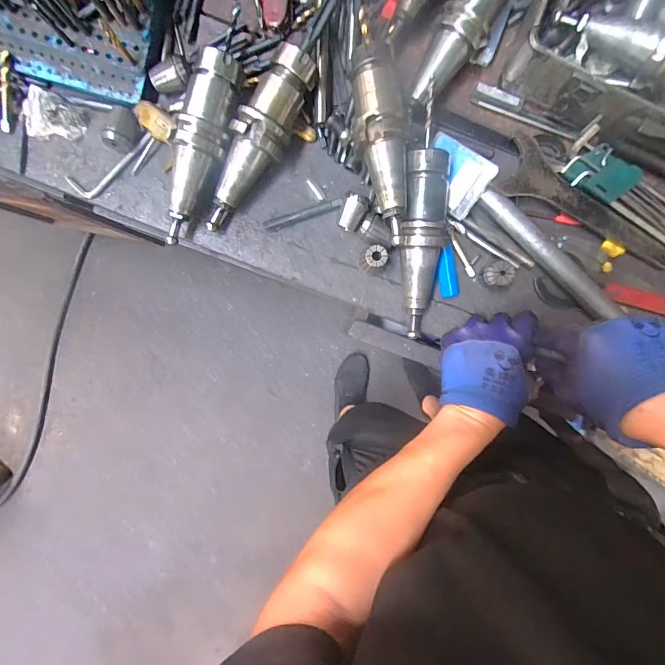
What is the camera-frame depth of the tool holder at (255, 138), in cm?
42.4
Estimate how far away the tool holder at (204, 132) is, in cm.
42.3
